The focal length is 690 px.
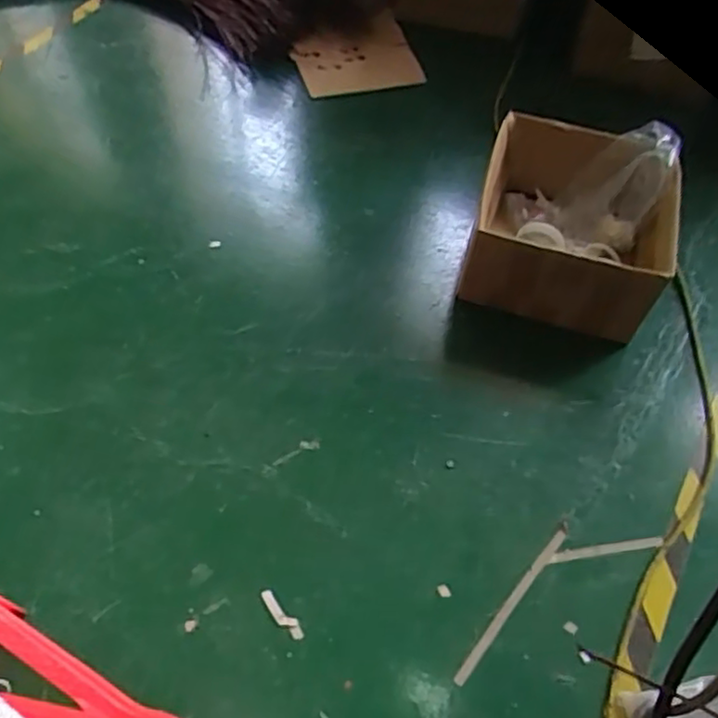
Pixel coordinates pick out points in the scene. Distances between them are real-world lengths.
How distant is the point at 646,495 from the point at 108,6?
1731 millimetres

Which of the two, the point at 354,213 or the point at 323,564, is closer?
the point at 323,564

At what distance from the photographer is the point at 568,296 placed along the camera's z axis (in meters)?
1.127

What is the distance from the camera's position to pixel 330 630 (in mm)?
902

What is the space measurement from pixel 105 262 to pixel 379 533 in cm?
70.1

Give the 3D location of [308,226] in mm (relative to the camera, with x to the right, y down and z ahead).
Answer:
(-97, -254, 1318)

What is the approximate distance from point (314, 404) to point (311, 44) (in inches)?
37.19

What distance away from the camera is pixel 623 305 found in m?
1.116

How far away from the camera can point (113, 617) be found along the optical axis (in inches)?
35.55

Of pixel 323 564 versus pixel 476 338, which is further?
pixel 476 338

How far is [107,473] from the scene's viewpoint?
100.9cm

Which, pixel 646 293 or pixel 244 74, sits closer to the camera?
pixel 646 293

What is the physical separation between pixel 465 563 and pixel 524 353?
423mm

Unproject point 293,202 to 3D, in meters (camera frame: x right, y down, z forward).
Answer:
(-0.128, -0.306, 1.344)

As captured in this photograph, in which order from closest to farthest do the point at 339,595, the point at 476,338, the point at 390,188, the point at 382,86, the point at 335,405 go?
the point at 339,595, the point at 335,405, the point at 476,338, the point at 390,188, the point at 382,86

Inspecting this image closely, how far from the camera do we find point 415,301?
1.208 metres

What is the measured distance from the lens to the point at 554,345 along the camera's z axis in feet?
3.963

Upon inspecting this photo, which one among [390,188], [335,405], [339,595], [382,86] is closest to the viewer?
[339,595]

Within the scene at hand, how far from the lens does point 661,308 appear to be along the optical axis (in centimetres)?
124.3

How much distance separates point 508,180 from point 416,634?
0.788 meters

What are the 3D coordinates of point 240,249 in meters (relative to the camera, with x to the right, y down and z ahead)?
(-0.222, -0.207, 1.290)

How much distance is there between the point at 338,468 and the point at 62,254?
66.6 centimetres

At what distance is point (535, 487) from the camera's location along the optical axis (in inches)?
40.50
